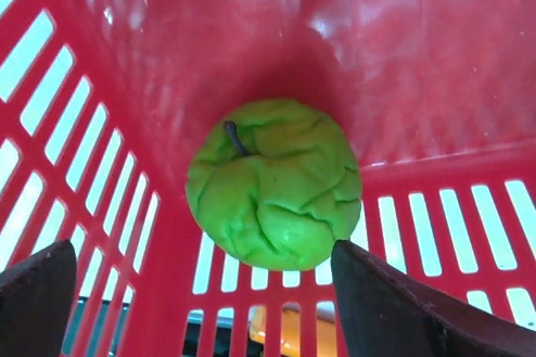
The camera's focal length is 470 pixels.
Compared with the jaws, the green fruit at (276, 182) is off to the right.
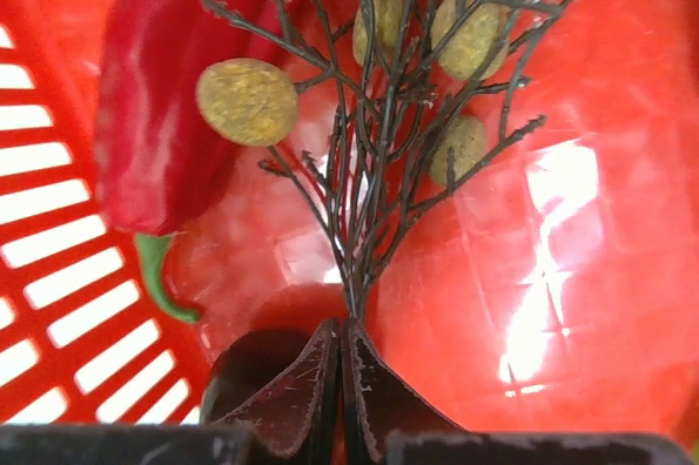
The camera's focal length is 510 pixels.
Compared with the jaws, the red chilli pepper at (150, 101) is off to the left.
